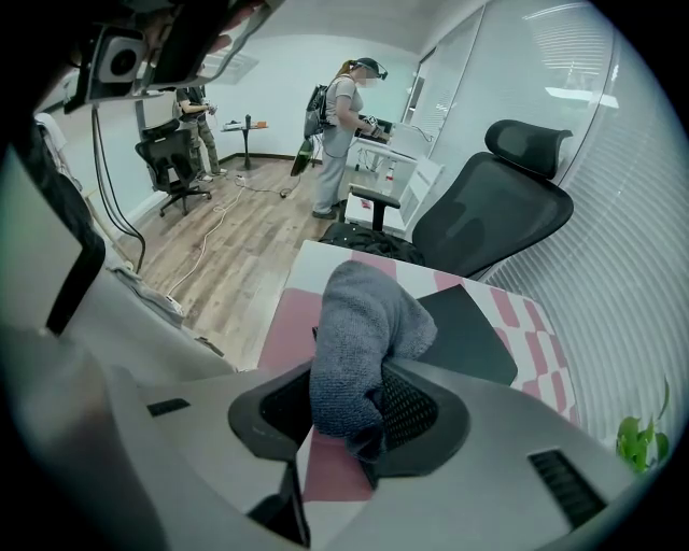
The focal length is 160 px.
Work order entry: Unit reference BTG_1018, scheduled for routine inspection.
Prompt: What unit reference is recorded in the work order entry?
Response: BTG_1018

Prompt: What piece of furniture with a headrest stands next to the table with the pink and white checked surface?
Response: Chair

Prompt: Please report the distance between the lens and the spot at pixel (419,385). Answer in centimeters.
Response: 6.1 centimetres

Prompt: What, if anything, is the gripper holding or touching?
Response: The gripper is touching a bunched grey cloth.

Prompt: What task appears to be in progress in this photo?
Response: Handling a cloth

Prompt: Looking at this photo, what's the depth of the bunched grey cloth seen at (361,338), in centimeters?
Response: 8.9 centimetres

